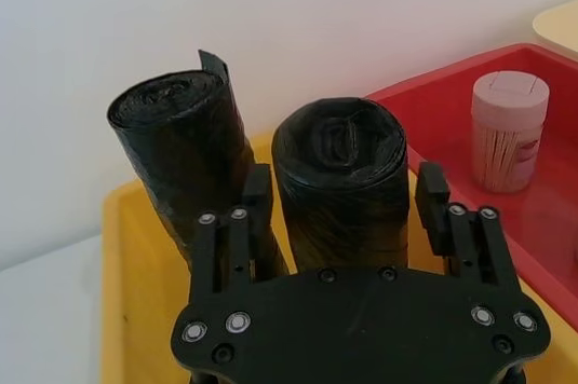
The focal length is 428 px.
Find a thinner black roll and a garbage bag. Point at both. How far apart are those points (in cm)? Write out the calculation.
Thinner black roll: pixel (181, 133), depth ≈ 15.2 cm
Garbage bag: pixel (341, 162), depth ≈ 14.2 cm
Gap across the image ≈ 5.8 cm
Depth gap = 15.2 - 14.2 = 1.0 cm
Total distance = √(gap across the image² + depth gap²) = √(5.8² + 1.0²) = 5.9 cm
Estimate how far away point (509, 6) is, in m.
0.438
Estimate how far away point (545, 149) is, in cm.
36.5
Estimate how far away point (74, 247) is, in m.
0.346
